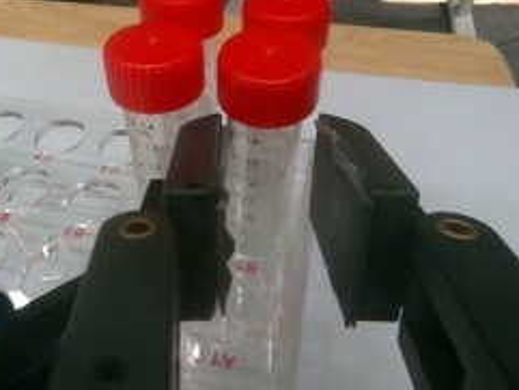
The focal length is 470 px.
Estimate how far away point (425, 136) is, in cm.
25.6
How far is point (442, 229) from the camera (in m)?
0.068
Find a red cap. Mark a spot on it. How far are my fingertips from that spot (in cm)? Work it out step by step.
Where the fingertips would meet: at (259, 158), depth ≈ 11.2 cm
Red cap: at (270, 61), depth ≈ 8.2 cm
Forward = object depth - fingertip depth = 8.2 - 11.2 = -3.0 cm
Right of the fingertips ≈ -0.1 cm
Down from the fingertips ≈ -1.9 cm
Total distance = √(forward² + right² + down²) = √((-3.0)² + (-0.1)² + (-1.9)²) = 3.6 cm
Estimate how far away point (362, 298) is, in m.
0.077
